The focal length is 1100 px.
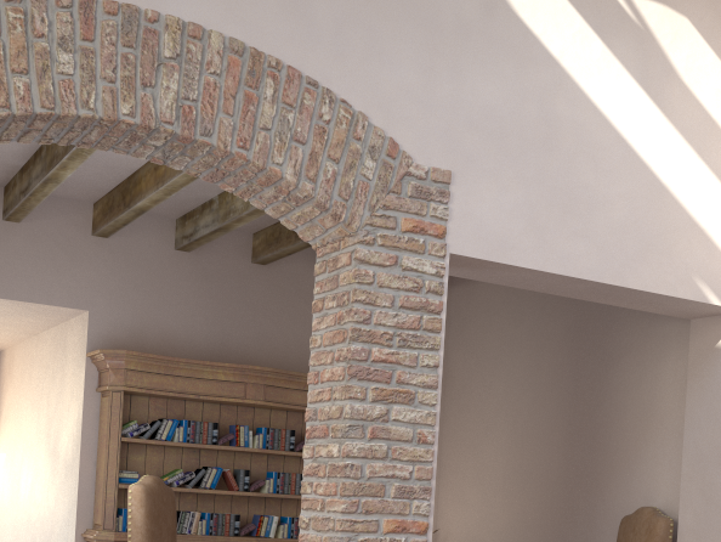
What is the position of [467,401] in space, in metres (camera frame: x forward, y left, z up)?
(7.83, -0.77, -0.92)

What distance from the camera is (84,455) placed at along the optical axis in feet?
22.2

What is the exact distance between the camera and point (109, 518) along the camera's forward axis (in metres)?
6.50

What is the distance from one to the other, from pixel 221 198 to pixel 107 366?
1.22 meters

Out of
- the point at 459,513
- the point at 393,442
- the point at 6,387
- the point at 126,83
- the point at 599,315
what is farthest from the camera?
the point at 6,387

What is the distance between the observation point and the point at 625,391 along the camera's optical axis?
21.0 ft

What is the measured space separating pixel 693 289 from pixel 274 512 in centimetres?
324

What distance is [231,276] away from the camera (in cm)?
744

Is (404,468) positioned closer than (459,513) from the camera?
Yes

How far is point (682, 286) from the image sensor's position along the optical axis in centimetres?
541

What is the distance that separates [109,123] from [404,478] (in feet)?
5.82

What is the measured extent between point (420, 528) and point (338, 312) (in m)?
0.96

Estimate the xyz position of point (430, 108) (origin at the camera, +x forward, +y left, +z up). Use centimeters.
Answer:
(484, -29, 66)

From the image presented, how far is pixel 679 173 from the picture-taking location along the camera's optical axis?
5.49m

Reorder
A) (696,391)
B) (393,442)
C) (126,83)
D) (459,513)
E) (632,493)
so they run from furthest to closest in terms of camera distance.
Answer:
1. (459,513)
2. (632,493)
3. (696,391)
4. (393,442)
5. (126,83)

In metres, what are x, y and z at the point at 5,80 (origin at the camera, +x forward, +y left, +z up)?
(3.99, 1.21, 0.63)

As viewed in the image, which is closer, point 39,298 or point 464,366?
point 39,298

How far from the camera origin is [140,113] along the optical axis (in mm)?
4213

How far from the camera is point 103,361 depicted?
6714mm

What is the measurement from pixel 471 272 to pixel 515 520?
259 centimetres

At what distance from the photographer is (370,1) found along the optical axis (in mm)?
4775

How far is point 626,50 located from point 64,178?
281 centimetres

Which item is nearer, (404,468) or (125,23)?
(125,23)
